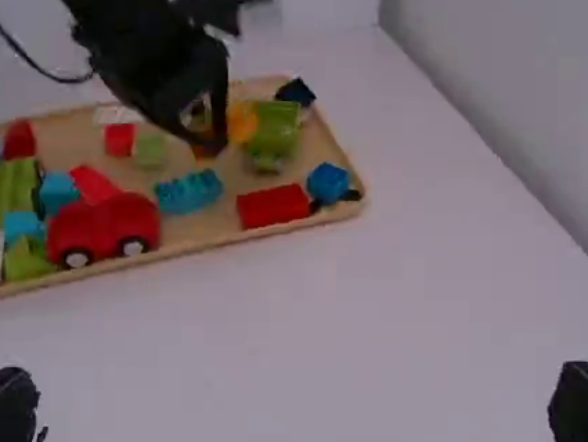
Laterally, the wooden tray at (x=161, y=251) lies away from the gripper tips by 118 millimeters left.
The lateral move that lines the hand up with the red car is 166 millimeters left.
The left-right offset of the red brick at (x=271, y=207) with respect to the end effector is 23 millimeters left.
To line up with the blue brick at (x=327, y=183), the gripper must shift right.
Along where the gripper points, the separation between its tips and the blue brick at (x=327, y=183) is 403 millimeters.
